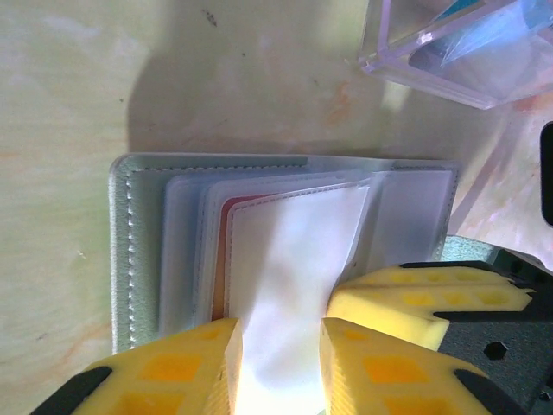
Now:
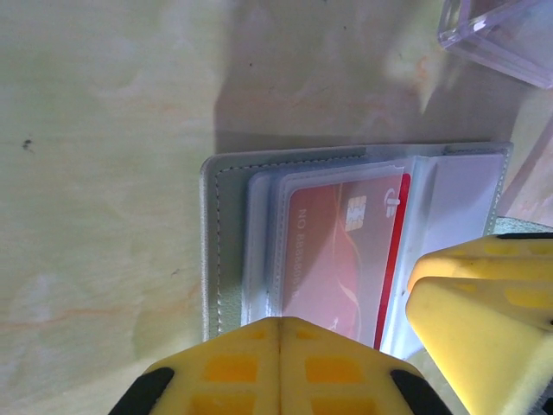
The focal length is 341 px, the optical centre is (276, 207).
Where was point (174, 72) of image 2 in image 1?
[14, 112]
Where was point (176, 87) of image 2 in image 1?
[20, 130]
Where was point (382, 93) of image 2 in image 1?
[296, 123]
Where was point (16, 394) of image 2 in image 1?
out of view
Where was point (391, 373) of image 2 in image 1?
on the gripper
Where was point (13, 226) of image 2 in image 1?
out of view
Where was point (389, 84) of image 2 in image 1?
[304, 112]
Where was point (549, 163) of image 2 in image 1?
[493, 181]
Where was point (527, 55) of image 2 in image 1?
[458, 79]
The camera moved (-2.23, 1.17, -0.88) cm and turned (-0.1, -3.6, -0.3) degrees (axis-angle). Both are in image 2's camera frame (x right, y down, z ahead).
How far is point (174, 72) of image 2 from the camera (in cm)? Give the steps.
In image 1: (14, 112)
Lens distortion: small
Corrected for the turn = (14, 112) rotated by (0.1, 3.6, 0.3) degrees = (47, 114)
Disparity in x = 47 - 174 = -127 px
Pixels from centre = 47 - 276 = -229 px
Depth = (focal length * move right - pixels from centre * move ahead) / disparity = (341 * (-2.23) - (-229) * (-0.88)) / (-127) = (-760.43 - 201.52) / (-127) = -961.95 / (-127) = 7.6 cm
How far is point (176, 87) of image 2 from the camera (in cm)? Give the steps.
In image 1: (20, 130)
Lens distortion: small
Corrected for the turn = (20, 130) rotated by (0.1, 3.6, 0.3) degrees = (52, 131)
Disparity in x = 52 - 176 = -124 px
Pixels from centre = 52 - 276 = -224 px
Depth = (focal length * move right - pixels from centre * move ahead) / disparity = (341 * (-2.23) - (-224) * (-0.88)) / (-124) = (-760.43 - 197.12) / (-124) = -957.55 / (-124) = 7.7 cm
